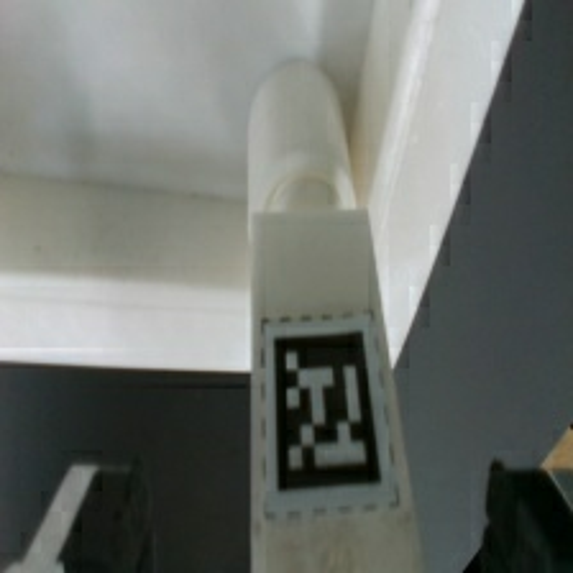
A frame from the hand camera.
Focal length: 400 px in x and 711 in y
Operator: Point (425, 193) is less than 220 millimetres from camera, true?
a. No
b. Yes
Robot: b
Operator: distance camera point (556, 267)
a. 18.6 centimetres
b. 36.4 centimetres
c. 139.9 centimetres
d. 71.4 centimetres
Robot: a
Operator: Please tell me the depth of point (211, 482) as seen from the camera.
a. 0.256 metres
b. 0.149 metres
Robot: a
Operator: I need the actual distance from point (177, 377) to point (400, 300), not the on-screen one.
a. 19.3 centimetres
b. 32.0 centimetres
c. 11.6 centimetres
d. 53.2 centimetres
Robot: c
